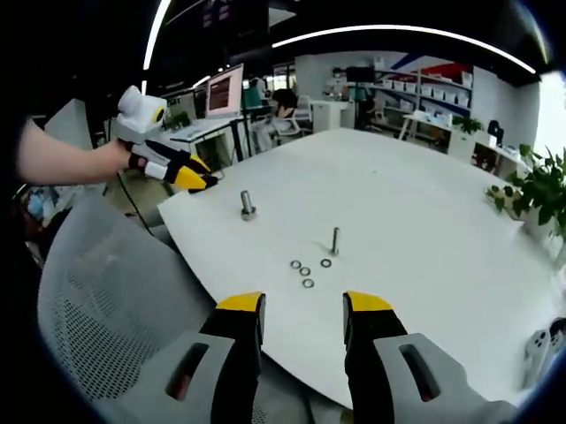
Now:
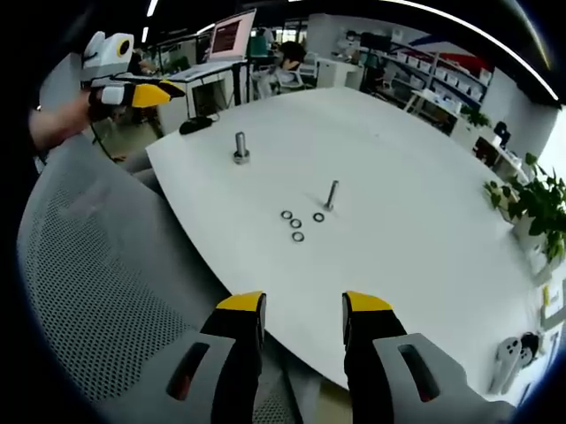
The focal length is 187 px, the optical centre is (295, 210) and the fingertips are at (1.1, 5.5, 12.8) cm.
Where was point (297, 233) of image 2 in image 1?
[307, 280]
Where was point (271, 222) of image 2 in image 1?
[282, 272]
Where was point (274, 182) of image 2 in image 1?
[281, 234]
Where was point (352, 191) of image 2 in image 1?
[356, 232]
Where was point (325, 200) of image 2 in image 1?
[329, 246]
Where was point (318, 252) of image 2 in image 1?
[328, 295]
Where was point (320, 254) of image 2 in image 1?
[330, 297]
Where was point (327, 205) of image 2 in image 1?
[333, 250]
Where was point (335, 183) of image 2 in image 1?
[337, 229]
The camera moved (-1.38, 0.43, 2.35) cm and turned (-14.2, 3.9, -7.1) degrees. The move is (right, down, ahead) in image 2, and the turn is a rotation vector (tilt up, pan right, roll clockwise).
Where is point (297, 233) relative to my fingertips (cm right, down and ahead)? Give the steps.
Same point in image 1: (307, 280)
Lens distortion: small
Corrected for the turn = (307, 280) rotated by (14.2, -3.9, 7.1) degrees = (288, 231)
Disparity in x = 288 − 297 = -9 px, too small to triangulate
Depth ≈ 28.3 cm
Right of the camera = (x − centre x) × depth ÷ focal length = (297 − 295) × 28.3 ÷ 187 = 0.3 cm
Down from the camera = (y − centre y) × depth ÷ focal length = (233 − 210) × 28.3 ÷ 187 = 3.5 cm
Offset = (right, down, depth) − fingertips = (0.3, 3.5, 28.3) − (1.1, 5.5, 12.8) = (-0.8, -2.0, 15.5) cm
Would closing now pinch that exact spot? no
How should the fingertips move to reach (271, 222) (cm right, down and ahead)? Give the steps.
Same point in image 1: (282, 272)
Lens distortion: small
Corrected for the turn = (282, 272) rotated by (14.2, -3.9, 7.1) degrees = (266, 221)
Disparity in x = 266 − 271 = -5 px, too small to triangulate
Depth ≈ 29.3 cm
Right of the camera = (x − centre x) × depth ÷ focal length = (271 − 295) × 29.3 ÷ 187 = -3.8 cm
Down from the camera = (y − centre y) × depth ÷ focal length = (222 − 210) × 29.3 ÷ 187 = 1.9 cm
Offset = (right, down, depth) − fingertips = (-3.8, 1.9, 29.3) − (1.1, 5.5, 12.8) = (-4.9, -3.6, 16.5) cm
Would closing now pinch that exact spot? no
